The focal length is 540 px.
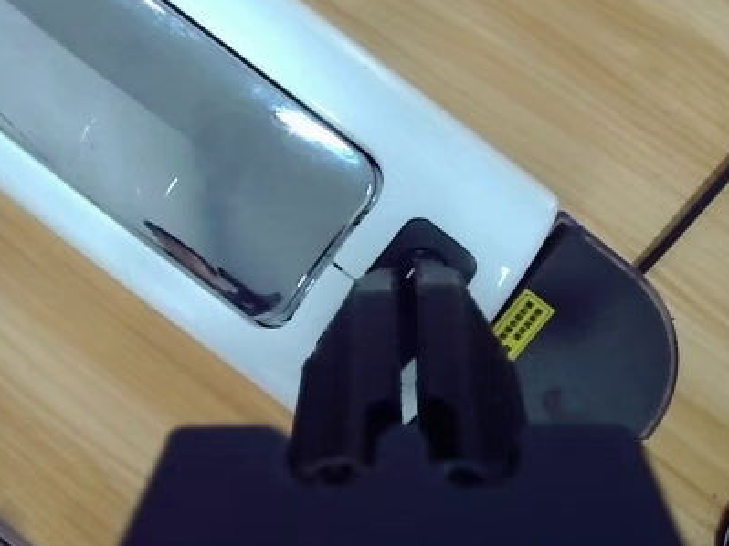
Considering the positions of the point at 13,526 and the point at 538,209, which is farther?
the point at 13,526

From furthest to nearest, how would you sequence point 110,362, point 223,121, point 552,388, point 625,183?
point 110,362
point 625,183
point 552,388
point 223,121

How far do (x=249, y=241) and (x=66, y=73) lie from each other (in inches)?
2.35

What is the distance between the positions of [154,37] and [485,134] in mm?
240

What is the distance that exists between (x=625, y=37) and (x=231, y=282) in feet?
0.997

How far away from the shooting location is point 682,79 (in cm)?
32.1

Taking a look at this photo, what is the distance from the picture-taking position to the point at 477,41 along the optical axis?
0.338 m

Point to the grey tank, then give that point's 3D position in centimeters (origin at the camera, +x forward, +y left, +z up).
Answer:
(605, 331), at (17.3, -7.9, -1.9)

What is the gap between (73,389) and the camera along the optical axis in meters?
0.385

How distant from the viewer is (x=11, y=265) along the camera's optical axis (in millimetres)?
387

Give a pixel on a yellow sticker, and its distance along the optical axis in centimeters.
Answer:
(523, 324), 17.7 centimeters

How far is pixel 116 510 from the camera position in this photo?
385 millimetres

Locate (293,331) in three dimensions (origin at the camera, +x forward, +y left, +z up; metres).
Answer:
(0.138, 0.018, -0.015)

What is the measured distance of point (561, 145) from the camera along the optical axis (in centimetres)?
33.3

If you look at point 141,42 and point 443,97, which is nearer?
point 141,42

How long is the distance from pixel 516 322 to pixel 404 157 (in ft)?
0.240

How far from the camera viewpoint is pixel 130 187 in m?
0.139

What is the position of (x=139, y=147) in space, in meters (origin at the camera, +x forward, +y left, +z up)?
(0.137, 0.054, 0.030)

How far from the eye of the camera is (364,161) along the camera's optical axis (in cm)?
13.3
